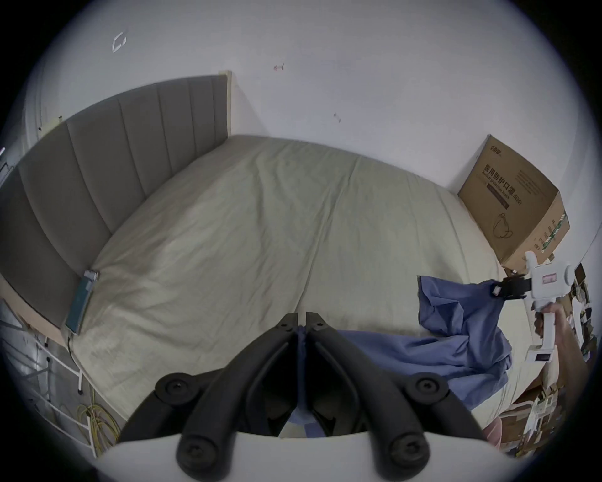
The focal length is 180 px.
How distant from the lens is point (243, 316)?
26.4 centimetres

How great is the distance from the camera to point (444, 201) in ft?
2.313

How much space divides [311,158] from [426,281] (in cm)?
62.1

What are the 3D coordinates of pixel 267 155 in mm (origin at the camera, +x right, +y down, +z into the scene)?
(-138, -356, 673)

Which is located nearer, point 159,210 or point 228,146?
point 159,210

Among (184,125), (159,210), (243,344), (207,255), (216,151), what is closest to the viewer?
(243,344)

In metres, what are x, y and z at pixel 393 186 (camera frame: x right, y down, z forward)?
(0.384, -0.229, 0.658)

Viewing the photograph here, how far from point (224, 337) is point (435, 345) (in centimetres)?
37.4

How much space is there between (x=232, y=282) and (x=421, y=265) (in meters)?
0.443

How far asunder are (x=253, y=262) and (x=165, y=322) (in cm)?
20.2

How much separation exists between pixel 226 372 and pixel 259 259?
29.5cm

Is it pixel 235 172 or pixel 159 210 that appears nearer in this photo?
pixel 159 210

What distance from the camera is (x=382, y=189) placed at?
618 millimetres

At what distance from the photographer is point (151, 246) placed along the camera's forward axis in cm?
31.4

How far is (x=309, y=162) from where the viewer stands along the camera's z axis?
2.204 feet

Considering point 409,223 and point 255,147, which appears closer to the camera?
point 409,223

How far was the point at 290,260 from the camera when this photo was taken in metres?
0.351

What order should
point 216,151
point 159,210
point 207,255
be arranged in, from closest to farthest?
1. point 207,255
2. point 159,210
3. point 216,151

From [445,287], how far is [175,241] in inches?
25.16

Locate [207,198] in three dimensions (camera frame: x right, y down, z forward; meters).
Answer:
(-0.261, -0.120, 0.443)

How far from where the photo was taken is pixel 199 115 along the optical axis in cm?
53.5

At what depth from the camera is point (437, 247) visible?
450 mm

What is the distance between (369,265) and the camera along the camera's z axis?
0.370 meters
